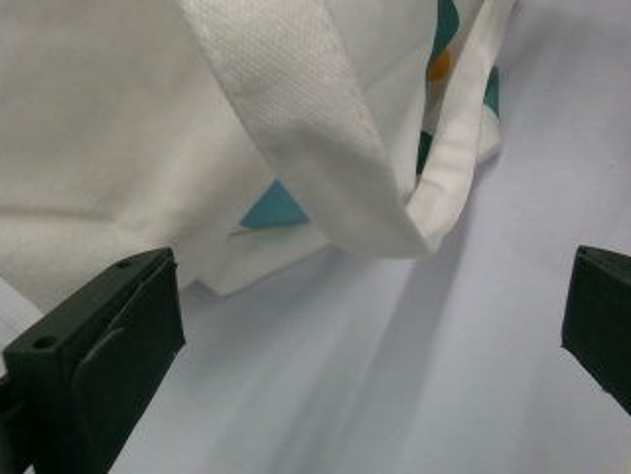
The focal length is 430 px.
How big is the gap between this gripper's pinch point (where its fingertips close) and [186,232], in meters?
0.057

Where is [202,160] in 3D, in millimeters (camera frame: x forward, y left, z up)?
(128, 34, 23)

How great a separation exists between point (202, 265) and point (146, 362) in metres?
0.072

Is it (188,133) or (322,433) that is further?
(322,433)

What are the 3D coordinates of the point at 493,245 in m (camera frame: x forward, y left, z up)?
(0.215, -0.091, -0.005)

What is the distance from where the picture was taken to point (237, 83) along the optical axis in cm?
7.4

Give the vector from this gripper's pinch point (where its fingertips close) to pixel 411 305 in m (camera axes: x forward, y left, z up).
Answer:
(0.087, -0.032, -0.024)

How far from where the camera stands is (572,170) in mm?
239

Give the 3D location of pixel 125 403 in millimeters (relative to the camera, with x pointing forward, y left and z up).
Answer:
(73, 32, -28)

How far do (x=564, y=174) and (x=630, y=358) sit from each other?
194 millimetres

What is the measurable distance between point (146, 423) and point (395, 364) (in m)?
0.106

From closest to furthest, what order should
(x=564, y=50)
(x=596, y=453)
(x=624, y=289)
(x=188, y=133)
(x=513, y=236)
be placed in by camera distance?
(x=624, y=289)
(x=188, y=133)
(x=596, y=453)
(x=513, y=236)
(x=564, y=50)

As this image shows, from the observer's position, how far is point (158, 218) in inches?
4.95

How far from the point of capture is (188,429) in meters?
0.175

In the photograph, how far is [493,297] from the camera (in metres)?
0.201

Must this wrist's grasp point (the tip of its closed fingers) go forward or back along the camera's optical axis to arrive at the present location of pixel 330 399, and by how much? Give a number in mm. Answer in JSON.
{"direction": "forward", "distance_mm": 66}

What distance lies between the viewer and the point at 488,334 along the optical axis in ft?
0.629

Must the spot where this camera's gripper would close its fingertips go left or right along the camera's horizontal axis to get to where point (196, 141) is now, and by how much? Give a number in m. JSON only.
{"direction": "left", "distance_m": 0.049}

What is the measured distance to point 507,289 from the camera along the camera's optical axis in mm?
203

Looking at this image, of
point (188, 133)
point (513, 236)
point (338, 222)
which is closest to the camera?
point (338, 222)

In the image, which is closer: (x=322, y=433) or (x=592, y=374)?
(x=592, y=374)

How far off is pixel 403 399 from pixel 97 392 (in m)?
0.140

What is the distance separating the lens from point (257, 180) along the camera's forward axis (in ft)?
0.474

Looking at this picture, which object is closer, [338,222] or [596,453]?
[338,222]

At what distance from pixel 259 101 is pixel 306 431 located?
142mm

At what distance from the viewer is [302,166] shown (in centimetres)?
8.5
